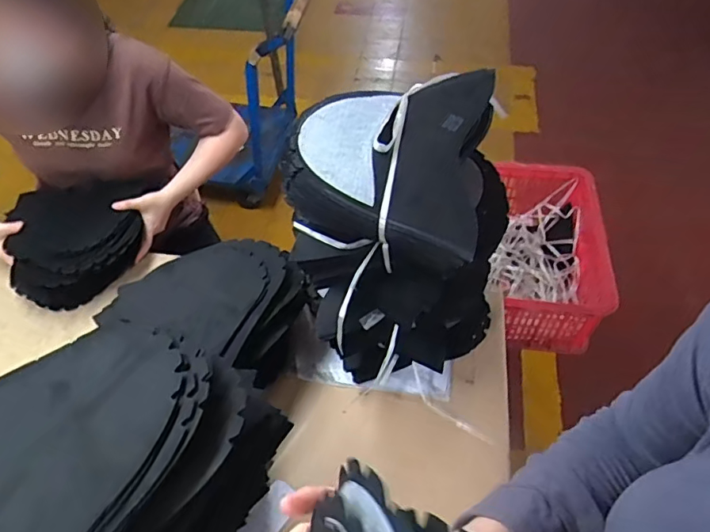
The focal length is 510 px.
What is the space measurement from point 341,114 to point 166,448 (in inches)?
15.39

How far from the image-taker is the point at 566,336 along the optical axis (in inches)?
43.03

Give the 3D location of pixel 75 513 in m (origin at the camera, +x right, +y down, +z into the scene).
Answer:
(-0.222, 0.197, 0.408)

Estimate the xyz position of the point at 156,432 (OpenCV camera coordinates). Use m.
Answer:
(-0.171, 0.144, 0.444)

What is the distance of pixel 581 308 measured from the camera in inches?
38.67

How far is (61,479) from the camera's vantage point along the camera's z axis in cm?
42.3

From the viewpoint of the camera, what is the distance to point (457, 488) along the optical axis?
2.650 ft

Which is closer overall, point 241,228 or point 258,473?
point 258,473

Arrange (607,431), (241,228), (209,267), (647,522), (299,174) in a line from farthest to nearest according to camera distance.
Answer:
(241,228) > (209,267) > (299,174) > (607,431) > (647,522)

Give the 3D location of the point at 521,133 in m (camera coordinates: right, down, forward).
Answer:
(0.784, -0.627, 2.425)

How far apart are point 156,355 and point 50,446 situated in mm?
112

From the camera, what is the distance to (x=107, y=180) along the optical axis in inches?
41.24

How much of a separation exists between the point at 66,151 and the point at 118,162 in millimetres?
92

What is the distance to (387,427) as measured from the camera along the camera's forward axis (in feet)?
2.71

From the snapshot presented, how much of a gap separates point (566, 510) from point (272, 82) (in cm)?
229.8

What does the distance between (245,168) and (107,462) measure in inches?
65.01

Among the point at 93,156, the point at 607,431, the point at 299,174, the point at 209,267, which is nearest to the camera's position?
the point at 607,431

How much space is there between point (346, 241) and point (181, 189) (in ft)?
1.90

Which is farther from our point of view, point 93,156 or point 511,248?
point 511,248

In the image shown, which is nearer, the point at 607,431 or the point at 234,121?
the point at 607,431

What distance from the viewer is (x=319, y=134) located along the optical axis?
56.6cm

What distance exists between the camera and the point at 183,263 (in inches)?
32.37

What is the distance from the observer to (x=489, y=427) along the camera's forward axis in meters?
0.81
